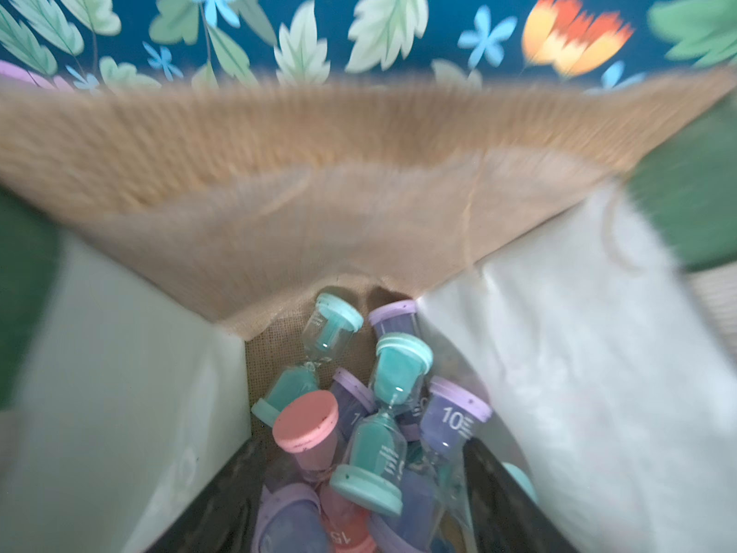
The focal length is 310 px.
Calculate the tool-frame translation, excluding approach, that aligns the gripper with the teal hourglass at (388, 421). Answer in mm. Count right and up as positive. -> (12, -76)
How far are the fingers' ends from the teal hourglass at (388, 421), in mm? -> 106
